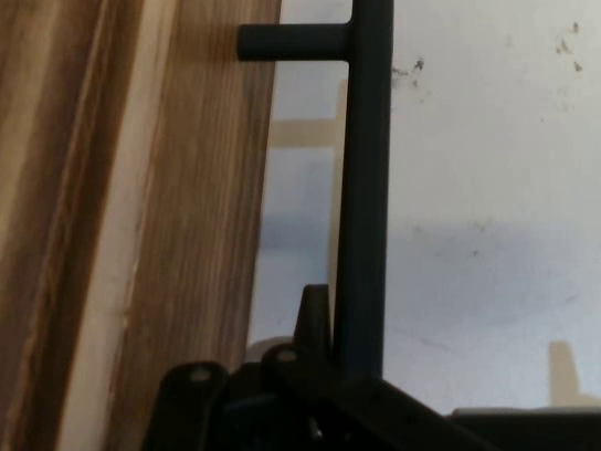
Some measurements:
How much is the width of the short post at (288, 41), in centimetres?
The short post at (288, 41): about 1.2 cm.

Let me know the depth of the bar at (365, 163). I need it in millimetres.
Somewhere near 208 mm.

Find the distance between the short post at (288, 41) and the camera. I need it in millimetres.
Close to 237 mm.

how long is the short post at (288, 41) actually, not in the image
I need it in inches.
It's 1.6 in long.

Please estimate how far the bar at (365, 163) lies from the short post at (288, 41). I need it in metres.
roughly 0.059 m

